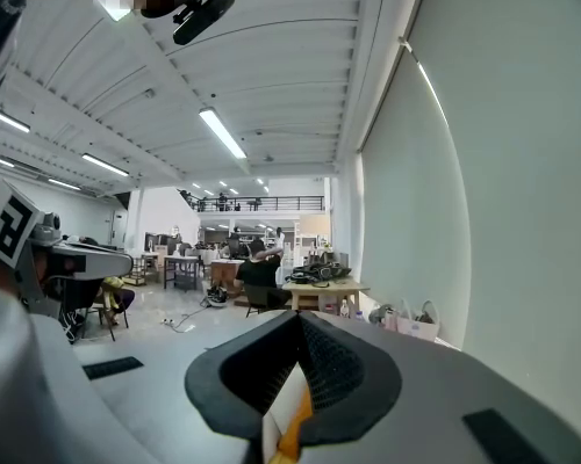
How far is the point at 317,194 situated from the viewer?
15.181 ft

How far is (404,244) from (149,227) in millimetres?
5607

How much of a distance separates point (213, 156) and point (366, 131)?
109.78 inches

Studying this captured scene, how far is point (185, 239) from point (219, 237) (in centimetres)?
101.1

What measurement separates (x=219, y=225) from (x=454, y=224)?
484.9 cm

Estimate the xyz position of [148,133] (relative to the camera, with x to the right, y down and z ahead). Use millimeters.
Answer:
(-2388, -1607, 2279)

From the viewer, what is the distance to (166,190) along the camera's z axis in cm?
434.8

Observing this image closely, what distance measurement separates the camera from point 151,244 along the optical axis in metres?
4.25

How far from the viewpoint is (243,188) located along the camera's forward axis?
182.54 inches

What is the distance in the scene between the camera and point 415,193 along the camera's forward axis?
1063 millimetres

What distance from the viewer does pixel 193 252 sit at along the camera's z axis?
3.96 meters

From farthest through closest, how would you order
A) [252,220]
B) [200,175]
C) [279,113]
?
[252,220]
[200,175]
[279,113]

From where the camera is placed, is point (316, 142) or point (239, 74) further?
point (316, 142)

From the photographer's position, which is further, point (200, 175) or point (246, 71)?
point (200, 175)

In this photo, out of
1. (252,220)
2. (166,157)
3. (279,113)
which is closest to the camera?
(279,113)

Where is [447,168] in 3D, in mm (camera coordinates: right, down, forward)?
(824, -329, 706)

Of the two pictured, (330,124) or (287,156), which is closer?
(330,124)

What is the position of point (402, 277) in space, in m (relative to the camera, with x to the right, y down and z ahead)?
(0.907, 0.380, 1.271)

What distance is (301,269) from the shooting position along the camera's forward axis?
186.4 centimetres

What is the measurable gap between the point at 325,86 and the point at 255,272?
219.3 centimetres

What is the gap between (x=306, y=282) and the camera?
1.68 metres

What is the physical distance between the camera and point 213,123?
178.8 centimetres

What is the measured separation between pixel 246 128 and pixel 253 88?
76.4 cm
